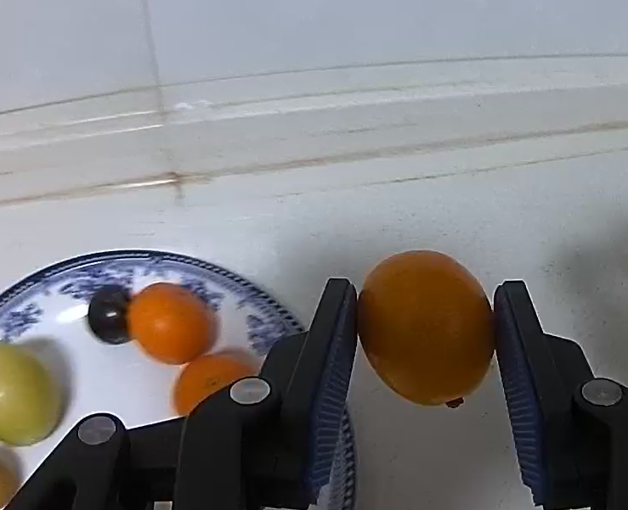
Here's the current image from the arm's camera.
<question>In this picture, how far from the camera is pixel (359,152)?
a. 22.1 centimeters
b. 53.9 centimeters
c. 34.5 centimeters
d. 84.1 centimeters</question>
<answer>c</answer>
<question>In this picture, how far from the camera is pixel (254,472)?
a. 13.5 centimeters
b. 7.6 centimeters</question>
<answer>b</answer>
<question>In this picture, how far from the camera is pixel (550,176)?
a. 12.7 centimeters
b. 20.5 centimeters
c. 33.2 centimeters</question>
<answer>c</answer>
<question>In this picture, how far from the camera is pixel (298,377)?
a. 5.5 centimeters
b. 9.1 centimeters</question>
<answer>b</answer>
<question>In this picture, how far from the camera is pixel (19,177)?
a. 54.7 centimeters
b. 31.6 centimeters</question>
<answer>b</answer>
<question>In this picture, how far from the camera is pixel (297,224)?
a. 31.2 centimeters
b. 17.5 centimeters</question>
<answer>a</answer>
